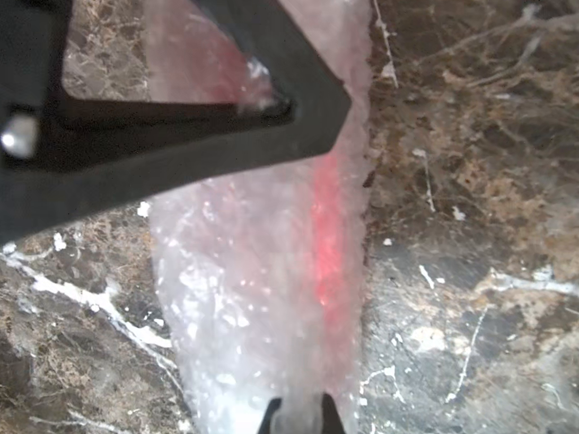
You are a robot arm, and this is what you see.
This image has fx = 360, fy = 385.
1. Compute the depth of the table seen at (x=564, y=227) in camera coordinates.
Estimated at 129 mm.
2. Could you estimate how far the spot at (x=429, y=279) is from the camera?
Close to 148 mm.
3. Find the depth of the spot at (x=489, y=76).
I'd estimate 126 mm.
